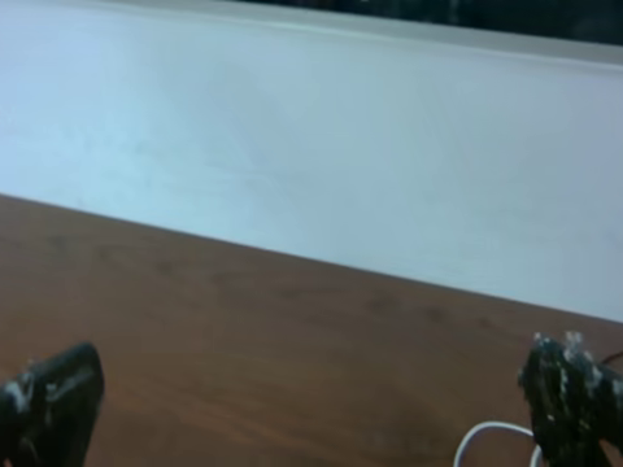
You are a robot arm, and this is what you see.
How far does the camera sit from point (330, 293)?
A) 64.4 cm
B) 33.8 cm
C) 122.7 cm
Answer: A) 64.4 cm
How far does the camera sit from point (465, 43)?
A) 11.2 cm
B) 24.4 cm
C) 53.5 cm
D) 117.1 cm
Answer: C) 53.5 cm
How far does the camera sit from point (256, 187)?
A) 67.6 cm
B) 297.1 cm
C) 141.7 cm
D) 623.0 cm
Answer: A) 67.6 cm
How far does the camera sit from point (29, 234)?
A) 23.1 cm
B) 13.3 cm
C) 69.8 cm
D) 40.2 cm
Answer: C) 69.8 cm
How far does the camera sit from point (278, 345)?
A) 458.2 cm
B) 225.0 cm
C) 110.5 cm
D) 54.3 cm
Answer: D) 54.3 cm
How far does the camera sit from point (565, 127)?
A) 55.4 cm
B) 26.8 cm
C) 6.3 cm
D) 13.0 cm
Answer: A) 55.4 cm
